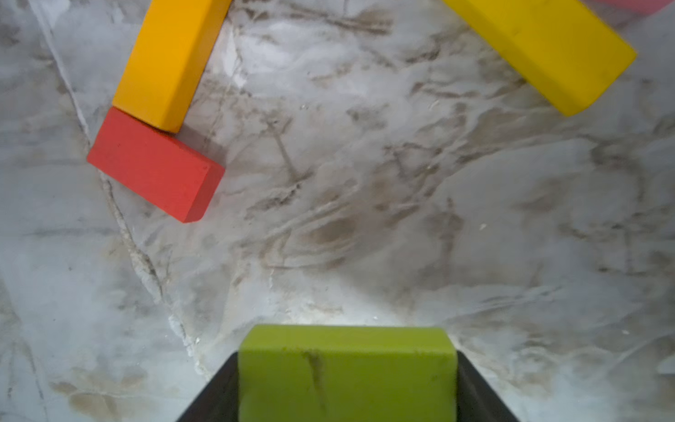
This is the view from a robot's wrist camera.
Quick one: depth of point [361, 300]? Answer in inches.
Answer:
6.1 inches
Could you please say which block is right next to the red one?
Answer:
The orange-yellow block is right next to the red block.
From the camera's point of view, which is nearer: the green block at pixel [347, 389] or point [57, 140]?
Answer:
The green block at pixel [347, 389]
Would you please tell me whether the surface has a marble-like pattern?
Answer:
Yes, the surface has a marble-like pattern with veins.
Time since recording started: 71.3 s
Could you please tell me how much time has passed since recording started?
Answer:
71.3 seconds
How much distance lies between point [511, 418] and point [360, 211], point to point? Answer in inches.
Answer:
3.8 inches
Check whether the distance from the camera to point [4, 226] exceeds 20 inches. (Y/N)
Answer:
N
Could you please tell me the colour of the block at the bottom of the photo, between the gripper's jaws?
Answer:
Yellowish green
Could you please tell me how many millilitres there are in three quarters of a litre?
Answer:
There are 750 millilitres in three quarters of a litre.
